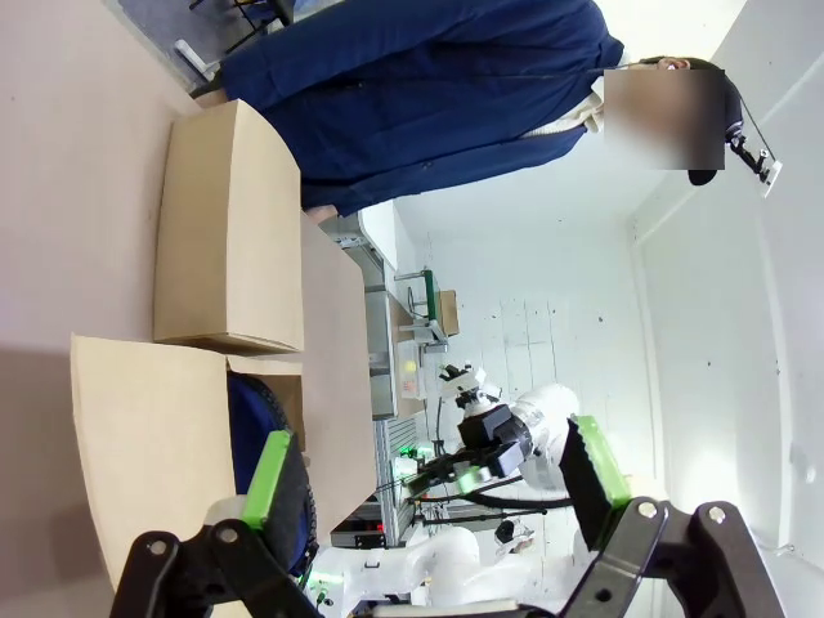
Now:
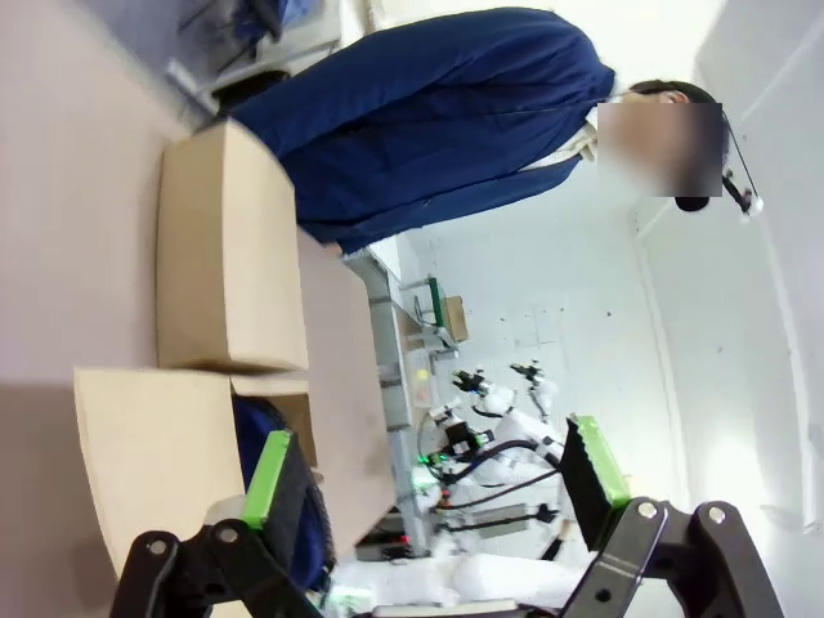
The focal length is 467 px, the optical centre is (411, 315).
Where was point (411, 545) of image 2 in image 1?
[386, 534]
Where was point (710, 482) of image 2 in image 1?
[687, 494]
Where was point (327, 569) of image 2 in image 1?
[309, 555]
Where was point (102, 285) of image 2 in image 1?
[102, 253]
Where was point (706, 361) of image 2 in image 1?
[693, 373]
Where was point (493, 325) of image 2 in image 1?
[484, 321]
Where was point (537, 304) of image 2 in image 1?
[529, 304]
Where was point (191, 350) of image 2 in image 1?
[187, 325]
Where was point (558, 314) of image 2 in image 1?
[549, 316]
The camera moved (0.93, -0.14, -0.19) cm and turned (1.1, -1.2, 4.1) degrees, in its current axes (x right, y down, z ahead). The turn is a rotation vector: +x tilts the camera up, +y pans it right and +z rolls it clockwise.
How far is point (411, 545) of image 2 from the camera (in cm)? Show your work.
In image 1: (386, 534)
Lens distortion: too large to triangulate
Depth by eye ≈ 193.4 cm
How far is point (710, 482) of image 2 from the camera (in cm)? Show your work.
In image 1: (687, 494)
Lens distortion: too large to triangulate
Depth by eye ≈ 263.5 cm
